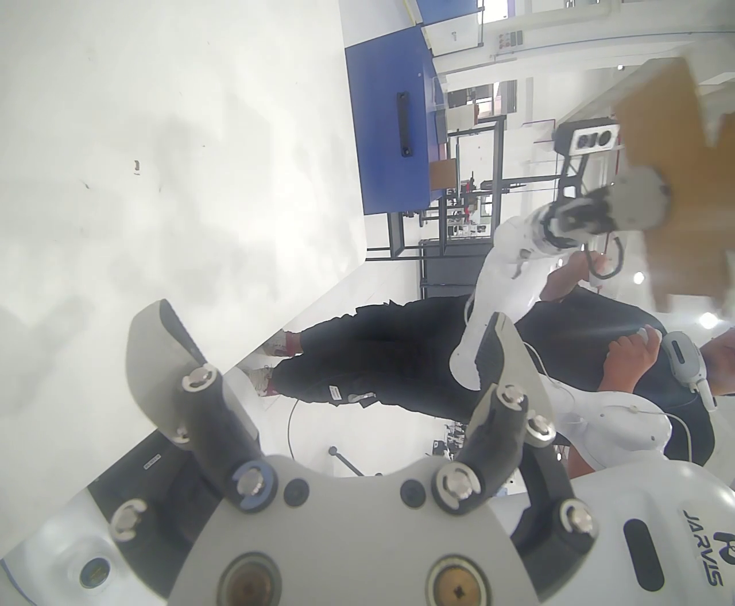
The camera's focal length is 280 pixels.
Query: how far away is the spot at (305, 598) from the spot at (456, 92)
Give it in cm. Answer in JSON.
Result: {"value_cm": 739.6}
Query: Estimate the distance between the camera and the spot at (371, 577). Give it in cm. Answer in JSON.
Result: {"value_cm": 4.6}
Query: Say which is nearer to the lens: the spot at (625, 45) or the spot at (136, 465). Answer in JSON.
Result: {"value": "spot at (136, 465)"}
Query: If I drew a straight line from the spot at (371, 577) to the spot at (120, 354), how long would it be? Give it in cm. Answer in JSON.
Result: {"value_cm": 24.5}
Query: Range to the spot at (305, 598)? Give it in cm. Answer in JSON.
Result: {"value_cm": 4.4}
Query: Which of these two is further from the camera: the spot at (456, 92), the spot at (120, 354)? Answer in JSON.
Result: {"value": "spot at (456, 92)"}
